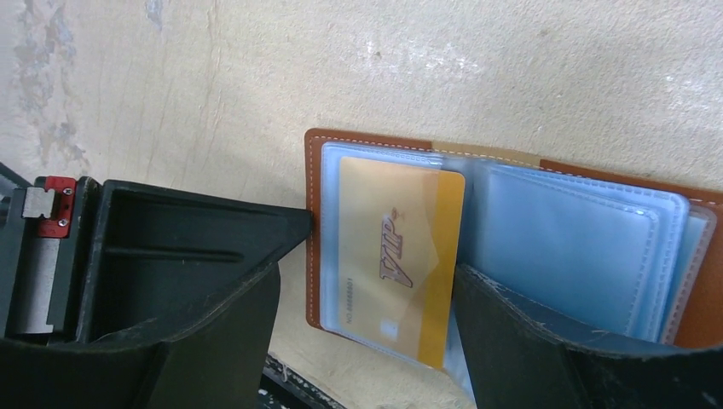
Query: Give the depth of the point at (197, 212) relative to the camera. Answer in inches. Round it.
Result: Roughly 6 in.
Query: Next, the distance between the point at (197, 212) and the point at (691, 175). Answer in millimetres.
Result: Roughly 169 mm.
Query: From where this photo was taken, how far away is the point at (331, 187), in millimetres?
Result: Roughly 161 mm.
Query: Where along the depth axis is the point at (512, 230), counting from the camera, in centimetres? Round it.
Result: Roughly 13 cm.
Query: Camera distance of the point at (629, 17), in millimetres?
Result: Roughly 109 mm.
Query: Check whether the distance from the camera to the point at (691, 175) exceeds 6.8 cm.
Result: Yes.
